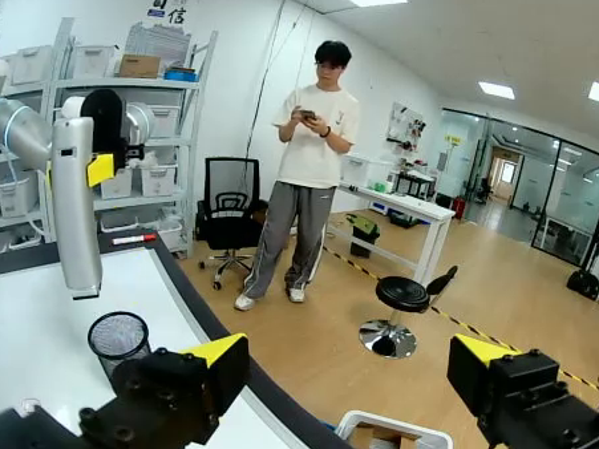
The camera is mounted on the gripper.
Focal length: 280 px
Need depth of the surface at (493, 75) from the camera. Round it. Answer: 3.0 meters
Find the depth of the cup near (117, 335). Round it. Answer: 0.3 meters
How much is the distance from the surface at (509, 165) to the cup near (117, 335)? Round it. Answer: 6.5 meters
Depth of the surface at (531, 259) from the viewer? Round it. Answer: 3.4 meters
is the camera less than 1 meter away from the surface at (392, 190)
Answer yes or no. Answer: no
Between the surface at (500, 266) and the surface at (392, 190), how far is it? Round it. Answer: 2.2 meters
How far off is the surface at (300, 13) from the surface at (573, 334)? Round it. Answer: 4.3 meters
